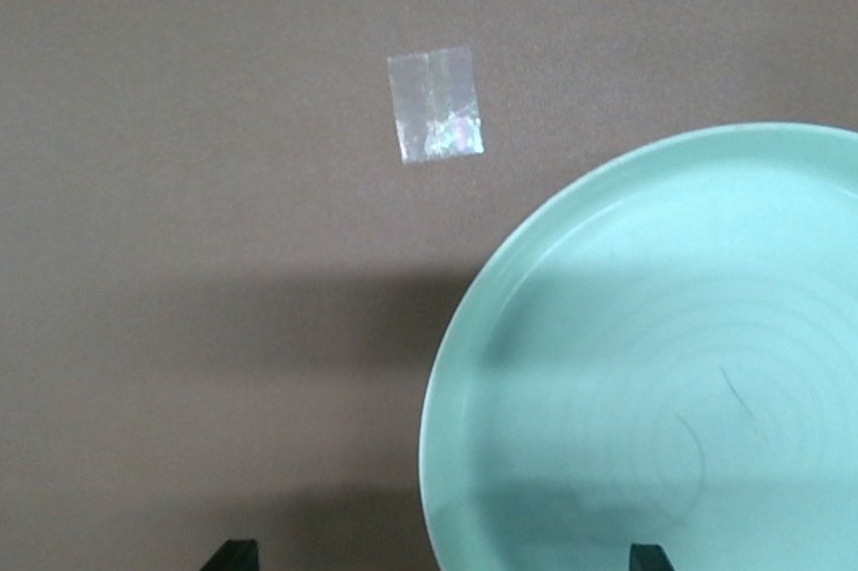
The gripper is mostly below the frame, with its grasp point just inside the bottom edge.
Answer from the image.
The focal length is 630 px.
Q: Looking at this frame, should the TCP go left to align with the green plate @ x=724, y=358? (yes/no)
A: no
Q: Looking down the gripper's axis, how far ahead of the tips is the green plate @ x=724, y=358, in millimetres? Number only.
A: 25
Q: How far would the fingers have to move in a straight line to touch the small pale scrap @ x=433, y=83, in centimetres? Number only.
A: 13.0
